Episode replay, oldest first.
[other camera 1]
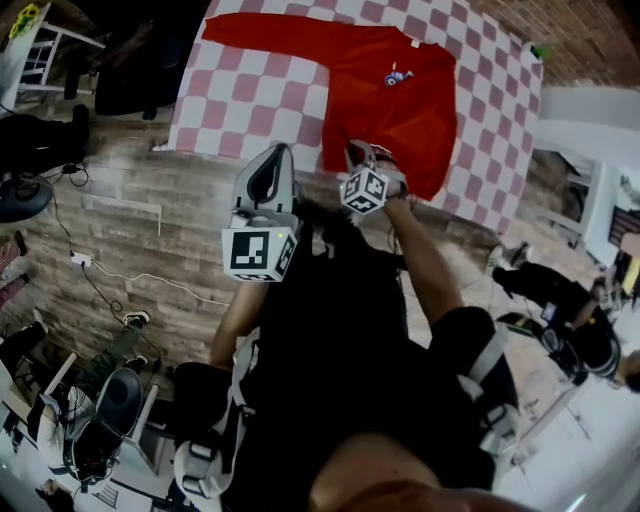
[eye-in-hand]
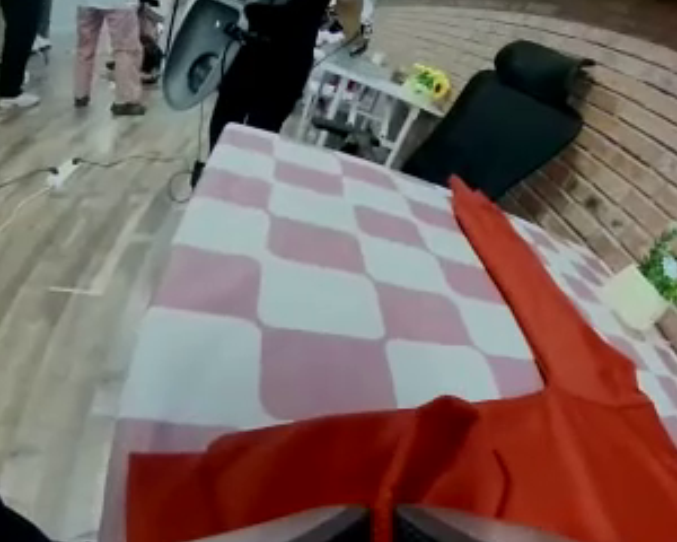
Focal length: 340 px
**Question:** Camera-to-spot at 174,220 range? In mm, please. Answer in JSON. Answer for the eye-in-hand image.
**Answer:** {"result_mm": 1474}

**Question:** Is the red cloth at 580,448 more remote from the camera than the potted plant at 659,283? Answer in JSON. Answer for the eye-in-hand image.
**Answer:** {"result": false}

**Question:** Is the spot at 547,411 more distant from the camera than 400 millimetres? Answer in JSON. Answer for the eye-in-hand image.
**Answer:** {"result": false}

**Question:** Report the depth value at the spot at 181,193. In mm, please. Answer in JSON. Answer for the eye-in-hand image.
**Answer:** {"result_mm": 1659}

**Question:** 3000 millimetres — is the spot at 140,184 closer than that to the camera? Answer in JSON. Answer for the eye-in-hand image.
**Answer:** {"result": true}

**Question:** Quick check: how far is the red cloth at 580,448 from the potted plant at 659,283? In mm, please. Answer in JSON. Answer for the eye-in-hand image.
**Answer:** {"result_mm": 394}

